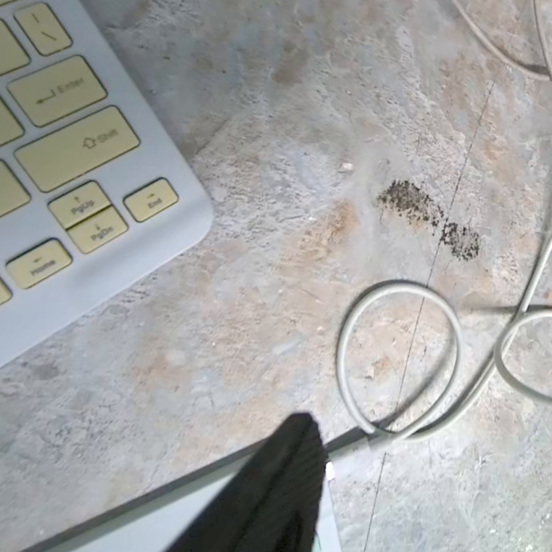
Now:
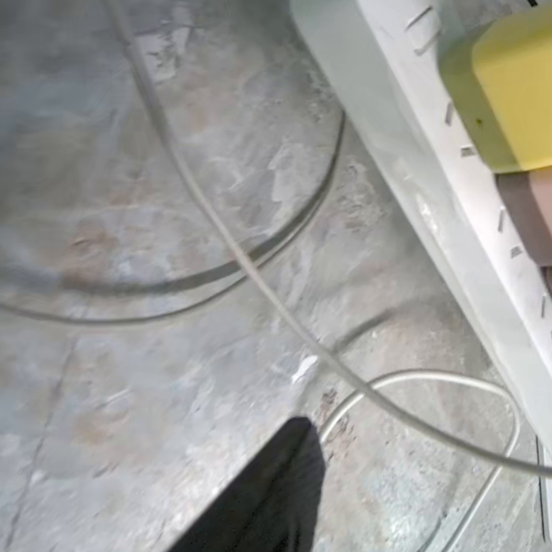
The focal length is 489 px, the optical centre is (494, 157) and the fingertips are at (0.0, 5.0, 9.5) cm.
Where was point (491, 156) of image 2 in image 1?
out of view
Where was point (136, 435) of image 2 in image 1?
[505, 164]
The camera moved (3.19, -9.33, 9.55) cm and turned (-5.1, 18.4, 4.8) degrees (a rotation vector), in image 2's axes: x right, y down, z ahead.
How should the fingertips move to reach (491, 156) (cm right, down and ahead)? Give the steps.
Same point in image 1: out of view, so can't triangulate
Depth by eye ≈ 15.7 cm
Right of the camera = (x - centre x) · depth / focal length = (491 - 494) · 15.7 / 489 = -0.1 cm
Down from the camera = (y - centre y) · depth / focal length = (156 - 157) · 15.7 / 489 = 0.0 cm
From the fingertips = (right, down, depth) - fingertips = (-0.1, 0.0, 15.7) - (0.0, 5.0, 9.5) = (-0.1, -5.0, 6.2) cm
Would closing now pinch that exact spot? no
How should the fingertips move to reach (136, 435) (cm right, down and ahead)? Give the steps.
Same point in image 1: (505, 164)
Lens distortion: small
Corrected for the turn = (505, 164) rotated by (5.1, -18.4, -4.8) degrees = (342, 125)
Disparity in y = 125 - 435 = -310 px
Pixels from centre = 125 - 157 = -32 px
Depth = (focal length · move down - pixels from centre · move ahead) / disparity = (489 · (-9.33) - (-32) · 9.55) / (-310) = (-4562.37 - (-305.6)) / (-310) = -4256.77 / (-310) = 13.7 cm
Right of the camera ≈ -10.1 cm
Down from the camera ≈ 7.3 cm
From the fingertips = (right, down, depth) - fingertips = (-10.1, 7.3, 13.7) - (0.0, 5.0, 9.5) = (-10.1, 2.3, 4.2) cm
Would closing now pinch that exact spot? no
